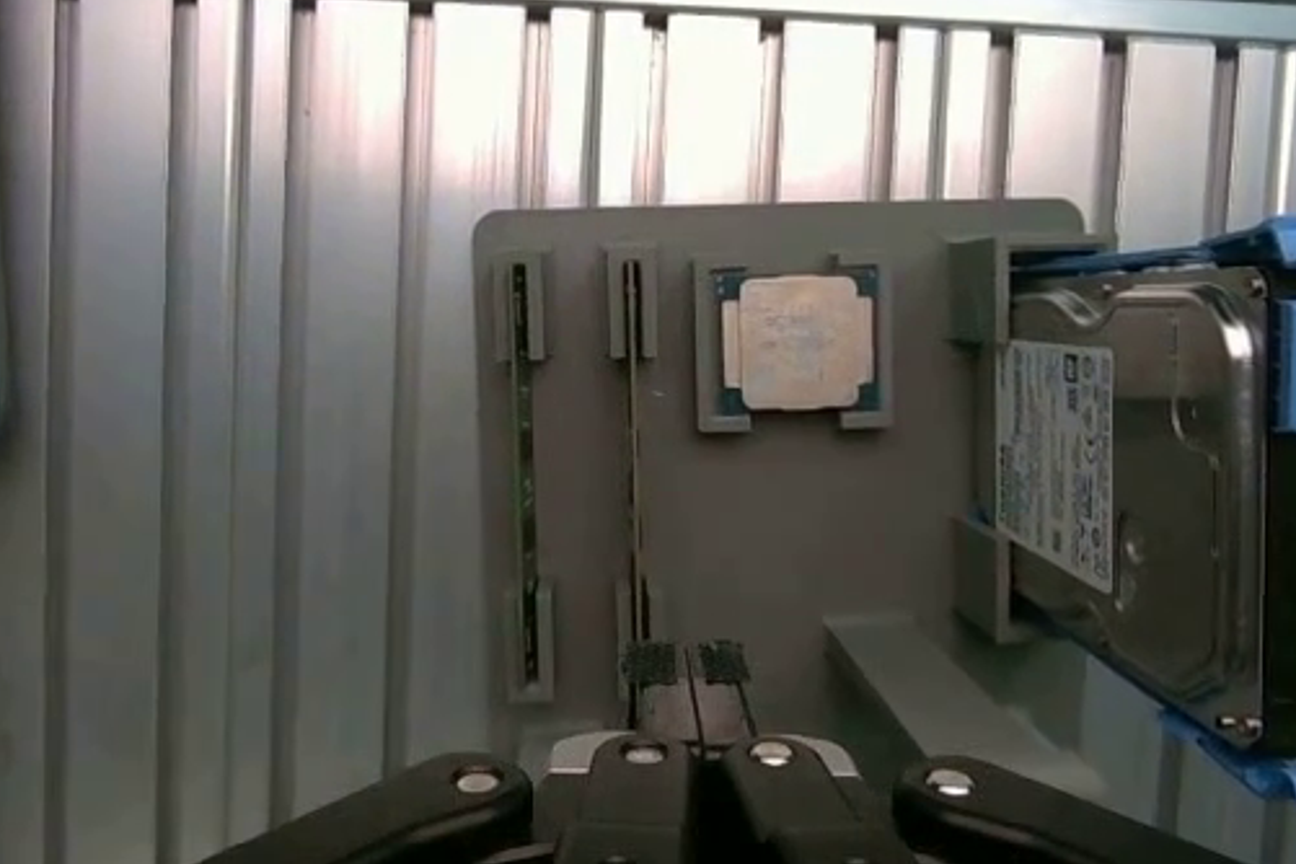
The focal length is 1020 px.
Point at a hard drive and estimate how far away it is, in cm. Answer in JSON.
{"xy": [1170, 526], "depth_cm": 22.7}
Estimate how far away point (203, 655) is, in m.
0.35
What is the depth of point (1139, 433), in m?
0.24
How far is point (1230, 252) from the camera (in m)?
0.21
